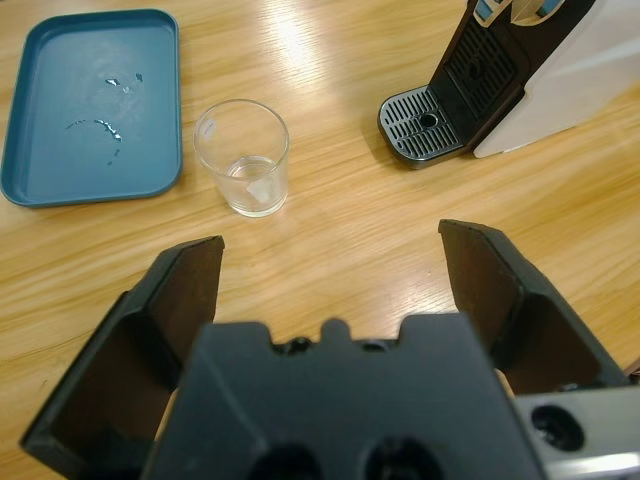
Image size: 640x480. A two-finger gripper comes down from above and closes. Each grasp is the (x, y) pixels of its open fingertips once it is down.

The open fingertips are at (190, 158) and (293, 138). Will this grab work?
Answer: Yes

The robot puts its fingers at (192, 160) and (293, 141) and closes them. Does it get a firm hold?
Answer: Yes

